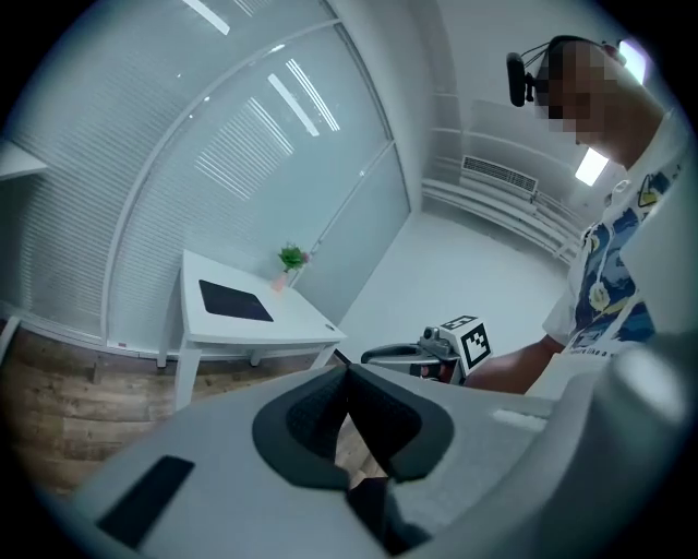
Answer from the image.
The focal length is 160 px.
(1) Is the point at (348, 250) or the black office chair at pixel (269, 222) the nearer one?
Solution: can't see any black office chair
(2) Locate any mat with one point.
Solution: (236, 301)
